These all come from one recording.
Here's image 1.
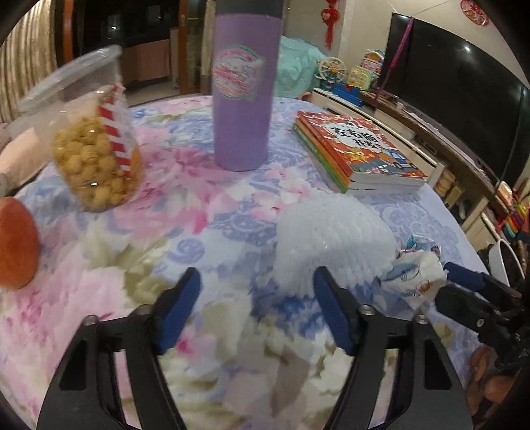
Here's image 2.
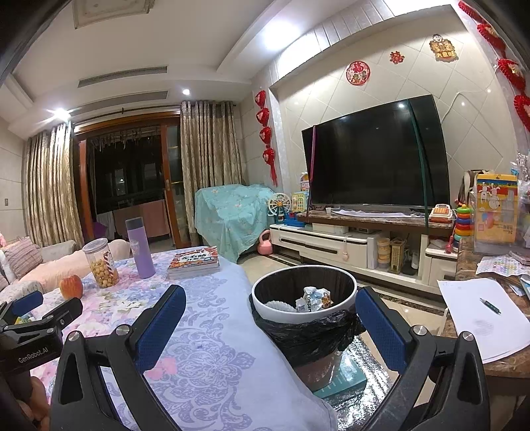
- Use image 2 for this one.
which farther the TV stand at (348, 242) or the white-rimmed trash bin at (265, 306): TV stand
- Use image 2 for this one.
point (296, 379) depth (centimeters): 20.8
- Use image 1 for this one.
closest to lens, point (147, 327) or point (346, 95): point (147, 327)
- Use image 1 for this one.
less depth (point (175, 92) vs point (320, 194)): point (320, 194)
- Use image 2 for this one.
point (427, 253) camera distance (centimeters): 84.8
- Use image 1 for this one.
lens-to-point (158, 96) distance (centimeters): 201.9
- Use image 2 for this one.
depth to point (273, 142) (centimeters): 222.2
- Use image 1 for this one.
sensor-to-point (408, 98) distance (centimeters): 89.5
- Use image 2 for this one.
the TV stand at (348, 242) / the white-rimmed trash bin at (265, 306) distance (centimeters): 115.3
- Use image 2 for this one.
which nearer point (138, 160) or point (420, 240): point (420, 240)
